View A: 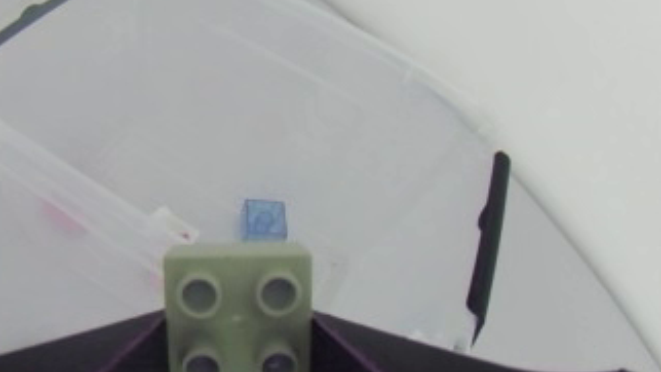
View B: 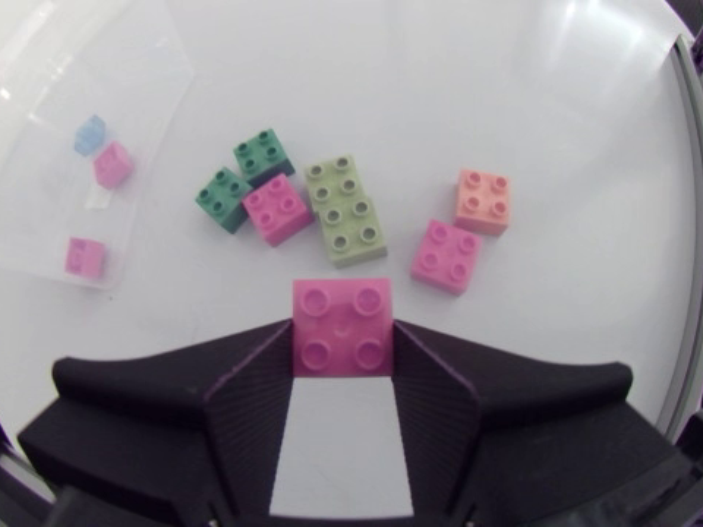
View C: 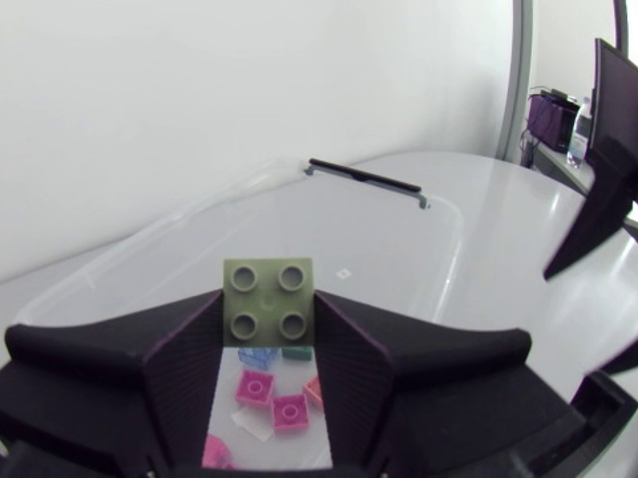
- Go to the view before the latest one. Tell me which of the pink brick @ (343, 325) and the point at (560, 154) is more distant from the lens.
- the point at (560, 154)
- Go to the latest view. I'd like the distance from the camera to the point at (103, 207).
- 16.0 inches
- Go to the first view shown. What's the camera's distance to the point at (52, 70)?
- 10.2 inches
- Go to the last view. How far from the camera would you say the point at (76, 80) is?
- 11.0 inches
